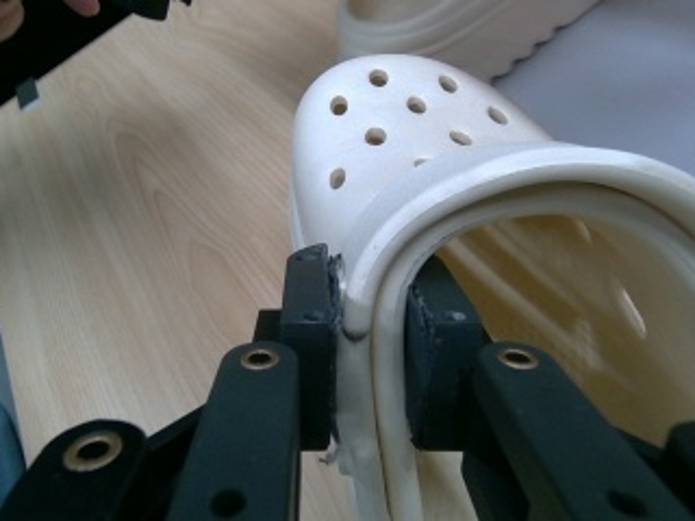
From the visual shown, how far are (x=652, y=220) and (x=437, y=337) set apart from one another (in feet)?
0.162

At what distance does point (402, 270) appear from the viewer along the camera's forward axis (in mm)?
86

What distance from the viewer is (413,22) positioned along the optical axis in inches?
8.39

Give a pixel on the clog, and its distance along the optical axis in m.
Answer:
(407, 131), 0.150 m

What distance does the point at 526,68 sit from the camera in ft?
0.835

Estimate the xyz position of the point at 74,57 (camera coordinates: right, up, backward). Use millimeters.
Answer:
(-268, 200, -448)

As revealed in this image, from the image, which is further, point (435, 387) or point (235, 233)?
point (235, 233)

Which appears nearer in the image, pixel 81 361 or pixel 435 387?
pixel 435 387

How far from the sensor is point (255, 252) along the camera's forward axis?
0.251 meters

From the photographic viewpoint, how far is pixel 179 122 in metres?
0.336

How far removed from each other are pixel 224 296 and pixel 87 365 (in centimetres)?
8.4

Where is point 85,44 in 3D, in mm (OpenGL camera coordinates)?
(-273, 226, -475)

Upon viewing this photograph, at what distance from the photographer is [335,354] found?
8.3cm

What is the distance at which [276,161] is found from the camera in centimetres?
28.4

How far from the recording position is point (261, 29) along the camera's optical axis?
0.372 metres

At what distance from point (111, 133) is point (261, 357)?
1.149 feet

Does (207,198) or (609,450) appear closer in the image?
(609,450)

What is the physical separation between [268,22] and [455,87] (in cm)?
26.1
